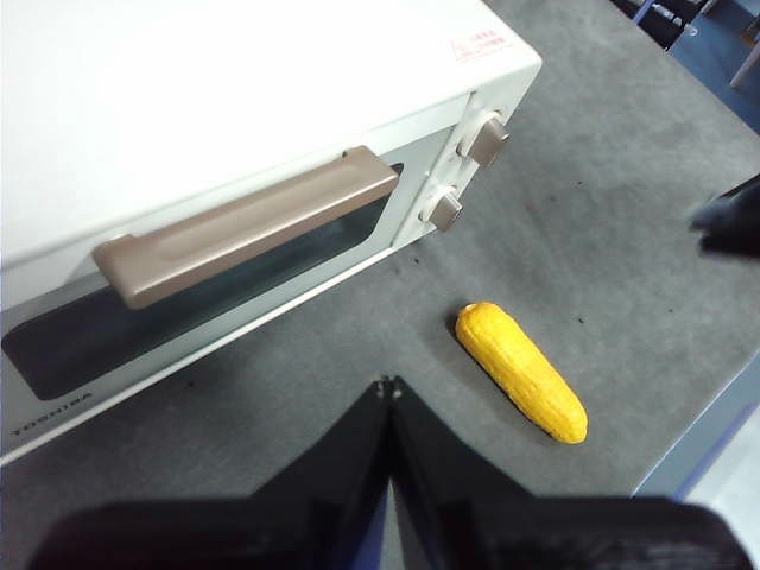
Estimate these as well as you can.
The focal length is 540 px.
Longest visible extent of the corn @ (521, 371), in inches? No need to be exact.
Approximately 6in
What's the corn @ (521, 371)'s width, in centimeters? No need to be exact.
Approximately 4cm
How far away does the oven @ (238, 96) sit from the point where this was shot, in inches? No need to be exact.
Approximately 10in
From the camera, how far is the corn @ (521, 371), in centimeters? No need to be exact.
Approximately 43cm
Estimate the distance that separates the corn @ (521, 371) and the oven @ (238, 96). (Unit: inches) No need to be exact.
Approximately 12in
